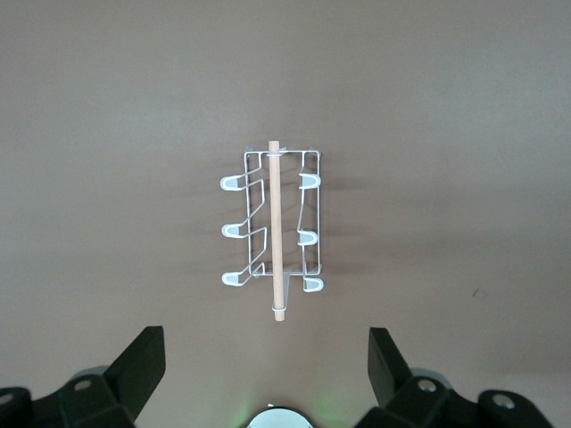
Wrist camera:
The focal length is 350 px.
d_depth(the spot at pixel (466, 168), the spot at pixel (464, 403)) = 503 millimetres
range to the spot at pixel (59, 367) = 723 millimetres
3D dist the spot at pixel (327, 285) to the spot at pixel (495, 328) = 336 millimetres
